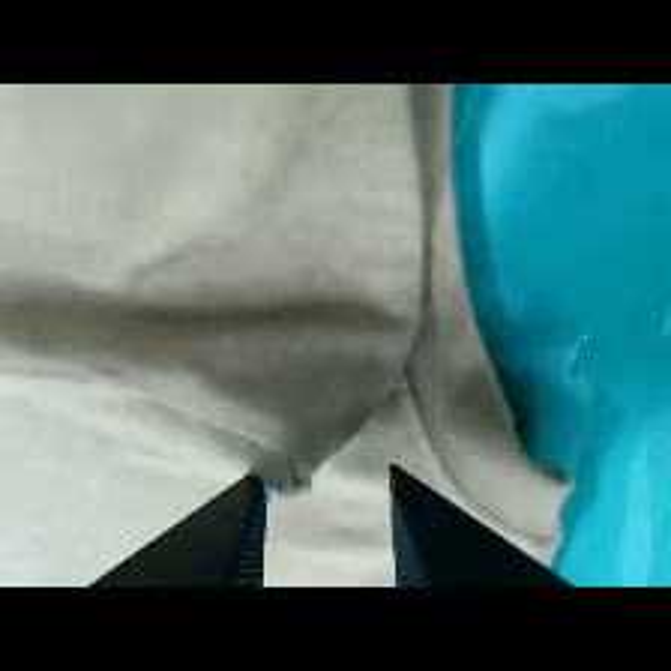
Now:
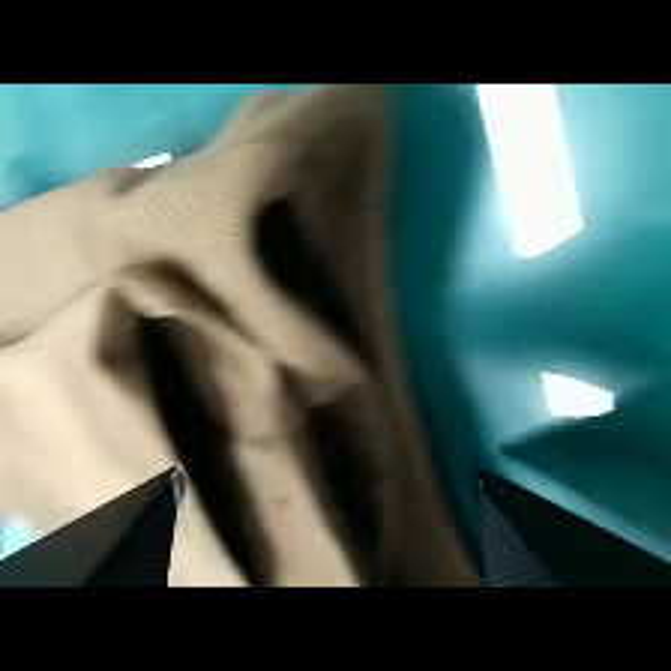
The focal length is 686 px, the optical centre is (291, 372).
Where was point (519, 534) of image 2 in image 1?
on the gripper
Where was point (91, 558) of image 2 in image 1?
on the gripper
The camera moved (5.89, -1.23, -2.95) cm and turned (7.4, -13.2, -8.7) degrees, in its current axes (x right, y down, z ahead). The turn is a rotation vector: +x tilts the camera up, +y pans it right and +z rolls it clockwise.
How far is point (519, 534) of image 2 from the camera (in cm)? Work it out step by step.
In image 1: it moves with the camera, so can't triangulate
Estimated depth ≈ 13.5 cm
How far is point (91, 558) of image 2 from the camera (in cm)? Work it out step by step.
In image 1: it moves with the camera, so can't triangulate
Estimated depth ≈ 11.7 cm
